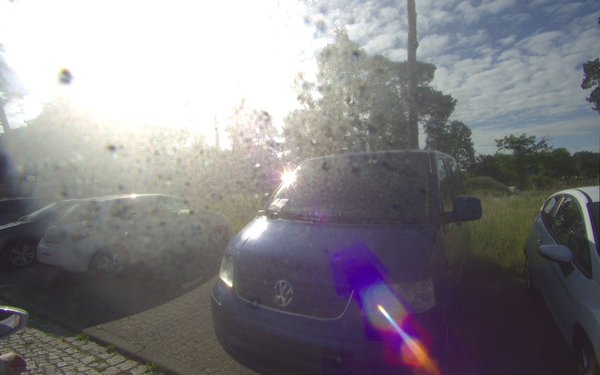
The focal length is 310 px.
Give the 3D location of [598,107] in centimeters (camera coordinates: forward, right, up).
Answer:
(3460, 3366, 923)

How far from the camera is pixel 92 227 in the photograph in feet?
17.1

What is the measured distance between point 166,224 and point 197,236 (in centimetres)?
85

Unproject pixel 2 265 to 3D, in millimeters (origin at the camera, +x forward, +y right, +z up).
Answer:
(6905, -6711, -1559)

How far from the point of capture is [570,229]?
3.76 meters

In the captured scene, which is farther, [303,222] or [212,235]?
[212,235]

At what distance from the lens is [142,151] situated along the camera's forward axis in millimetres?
34489

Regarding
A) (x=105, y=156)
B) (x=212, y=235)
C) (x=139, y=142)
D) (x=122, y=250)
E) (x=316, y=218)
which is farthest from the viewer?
(x=139, y=142)

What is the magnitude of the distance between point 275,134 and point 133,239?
181 feet

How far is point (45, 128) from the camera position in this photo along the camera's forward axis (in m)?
19.7

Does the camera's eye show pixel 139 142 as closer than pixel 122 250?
No

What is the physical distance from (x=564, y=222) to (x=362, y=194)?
2.22 metres

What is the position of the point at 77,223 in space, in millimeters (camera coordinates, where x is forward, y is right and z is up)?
(5225, -3803, -500)

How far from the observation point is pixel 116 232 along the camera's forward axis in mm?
5501

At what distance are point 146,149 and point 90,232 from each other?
3504cm

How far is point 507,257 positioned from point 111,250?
6828 millimetres

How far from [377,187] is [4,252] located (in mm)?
7791

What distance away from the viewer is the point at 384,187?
5559 mm

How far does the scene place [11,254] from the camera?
646 cm

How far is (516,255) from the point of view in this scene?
17.4 feet

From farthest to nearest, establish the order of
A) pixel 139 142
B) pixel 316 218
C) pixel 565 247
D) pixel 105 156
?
pixel 139 142 > pixel 105 156 > pixel 565 247 > pixel 316 218

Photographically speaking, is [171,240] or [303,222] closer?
[303,222]

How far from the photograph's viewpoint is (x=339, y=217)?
2509 millimetres
